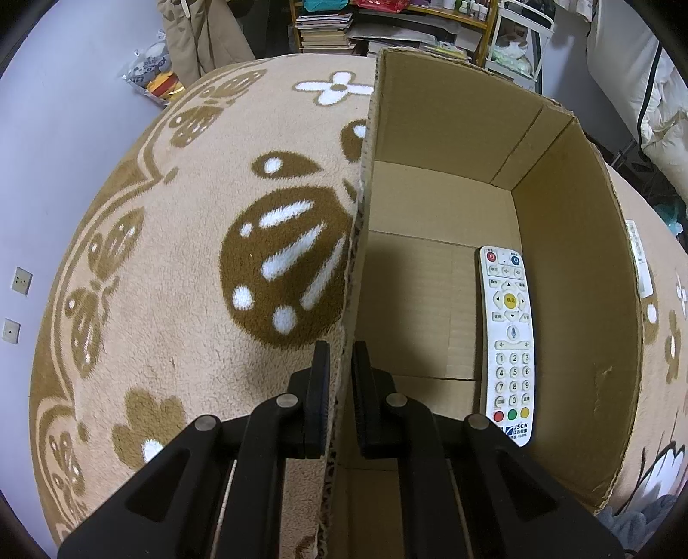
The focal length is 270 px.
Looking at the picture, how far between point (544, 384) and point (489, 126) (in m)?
0.181

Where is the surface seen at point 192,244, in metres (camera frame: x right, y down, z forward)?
(-0.124, -0.031, 0.197)

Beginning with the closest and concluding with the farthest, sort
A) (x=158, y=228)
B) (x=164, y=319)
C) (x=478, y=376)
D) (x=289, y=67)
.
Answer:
(x=478, y=376) < (x=164, y=319) < (x=158, y=228) < (x=289, y=67)

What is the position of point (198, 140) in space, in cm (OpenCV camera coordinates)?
(-16.9, -16.7, 25.0)

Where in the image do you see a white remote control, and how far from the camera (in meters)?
[510, 339], 0.150 meters

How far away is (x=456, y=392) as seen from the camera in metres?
0.155

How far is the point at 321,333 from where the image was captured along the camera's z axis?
6.73 inches

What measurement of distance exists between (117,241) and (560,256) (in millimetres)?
405

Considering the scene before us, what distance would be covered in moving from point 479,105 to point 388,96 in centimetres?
6.1

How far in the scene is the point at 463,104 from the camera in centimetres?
13.1

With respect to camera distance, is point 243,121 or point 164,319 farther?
point 243,121

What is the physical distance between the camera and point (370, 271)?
0.596 feet

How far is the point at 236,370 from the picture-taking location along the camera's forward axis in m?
0.165

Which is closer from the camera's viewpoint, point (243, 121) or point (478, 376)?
point (478, 376)

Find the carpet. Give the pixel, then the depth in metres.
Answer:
(172, 266), 0.192 metres

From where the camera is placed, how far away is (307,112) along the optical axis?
24.5cm

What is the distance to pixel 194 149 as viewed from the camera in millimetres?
244

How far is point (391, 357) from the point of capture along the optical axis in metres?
0.164

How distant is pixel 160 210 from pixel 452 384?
11.68 inches

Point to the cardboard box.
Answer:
(572,275)
